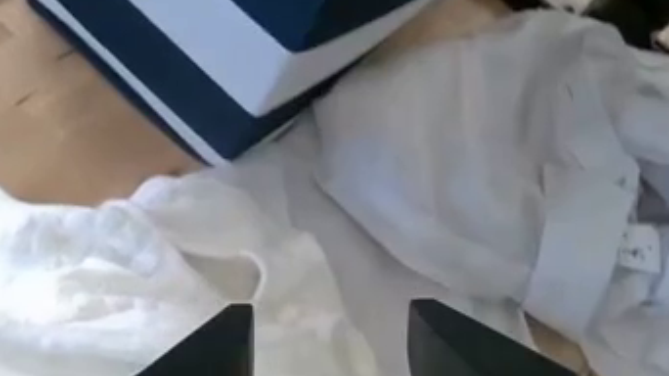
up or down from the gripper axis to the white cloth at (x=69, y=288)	down
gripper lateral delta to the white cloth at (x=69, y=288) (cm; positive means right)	-10.0
